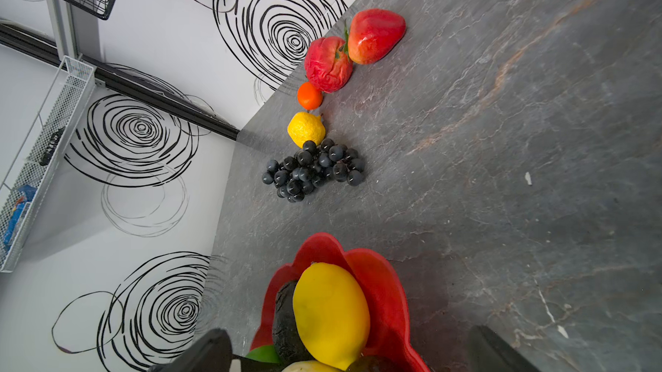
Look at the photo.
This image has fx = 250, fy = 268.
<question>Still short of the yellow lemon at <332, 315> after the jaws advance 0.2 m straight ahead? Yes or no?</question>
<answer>No.</answer>
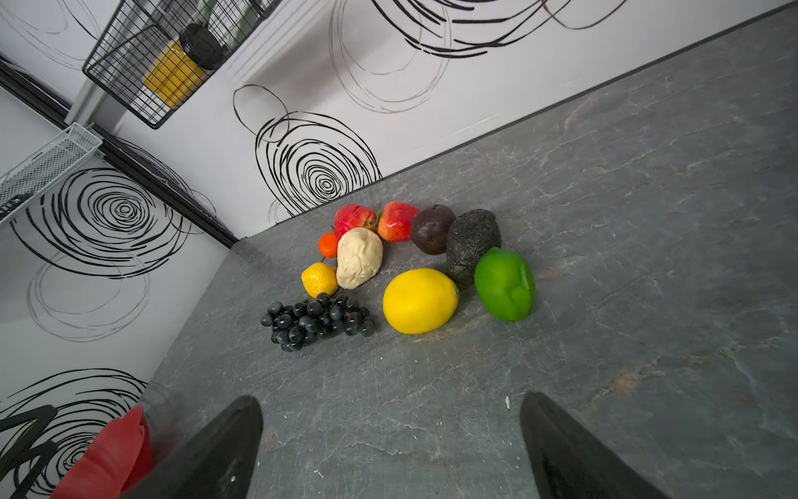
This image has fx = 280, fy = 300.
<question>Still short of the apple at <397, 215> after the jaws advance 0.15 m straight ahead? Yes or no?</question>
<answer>Yes.</answer>
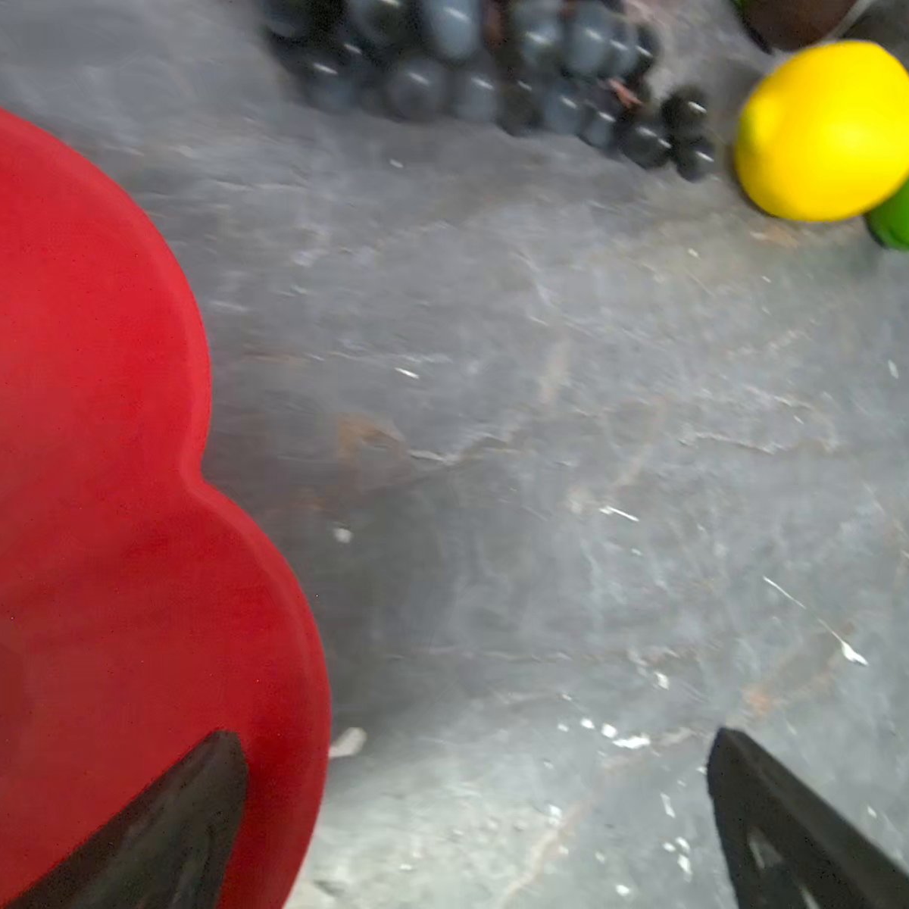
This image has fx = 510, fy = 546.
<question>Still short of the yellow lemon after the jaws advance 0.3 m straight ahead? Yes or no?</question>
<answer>No.</answer>
